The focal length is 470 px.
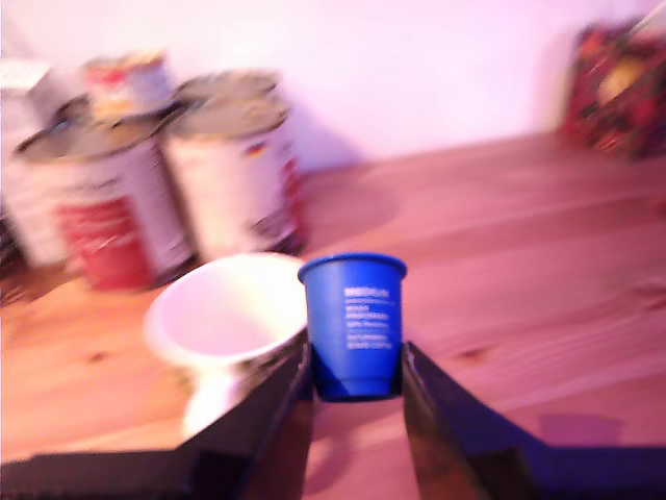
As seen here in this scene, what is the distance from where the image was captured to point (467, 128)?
56.1 cm

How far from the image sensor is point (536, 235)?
39.5 centimetres

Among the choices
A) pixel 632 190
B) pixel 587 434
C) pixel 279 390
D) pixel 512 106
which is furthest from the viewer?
pixel 512 106

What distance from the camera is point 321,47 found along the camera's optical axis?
46.8 centimetres

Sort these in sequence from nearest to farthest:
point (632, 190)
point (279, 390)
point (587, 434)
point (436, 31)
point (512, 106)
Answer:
1. point (279, 390)
2. point (587, 434)
3. point (632, 190)
4. point (436, 31)
5. point (512, 106)

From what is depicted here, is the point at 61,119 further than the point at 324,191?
No

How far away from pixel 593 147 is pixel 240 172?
0.410 metres

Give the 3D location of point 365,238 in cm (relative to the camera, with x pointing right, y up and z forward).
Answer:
(2.6, 1.4, 41.3)

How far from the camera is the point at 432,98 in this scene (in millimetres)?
527

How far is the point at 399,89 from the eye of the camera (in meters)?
0.513

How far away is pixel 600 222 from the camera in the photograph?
40.2 cm

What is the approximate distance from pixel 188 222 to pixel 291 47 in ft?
0.698

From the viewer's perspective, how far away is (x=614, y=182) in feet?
1.502

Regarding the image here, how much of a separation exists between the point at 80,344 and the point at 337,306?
0.277 meters

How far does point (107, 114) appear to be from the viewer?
1.118ft

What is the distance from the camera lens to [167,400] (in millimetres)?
279

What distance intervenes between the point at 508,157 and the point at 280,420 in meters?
0.504

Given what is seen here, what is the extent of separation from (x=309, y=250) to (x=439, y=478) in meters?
0.321

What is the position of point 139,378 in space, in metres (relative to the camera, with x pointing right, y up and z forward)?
(-0.123, -0.078, 0.296)

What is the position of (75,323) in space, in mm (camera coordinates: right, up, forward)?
(-191, -51, 346)

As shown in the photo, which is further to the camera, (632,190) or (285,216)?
(632,190)

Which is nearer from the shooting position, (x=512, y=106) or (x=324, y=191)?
(x=324, y=191)

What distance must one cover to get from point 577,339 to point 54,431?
31.5 cm
